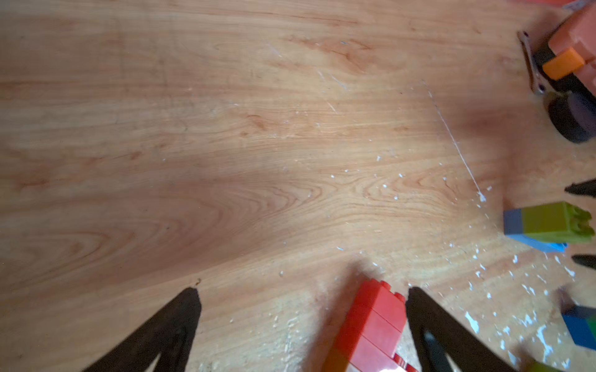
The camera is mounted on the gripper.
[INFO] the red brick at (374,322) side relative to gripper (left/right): right
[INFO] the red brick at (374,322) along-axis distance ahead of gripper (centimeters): 3.7
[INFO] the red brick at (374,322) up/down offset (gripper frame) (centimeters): 8.0 down
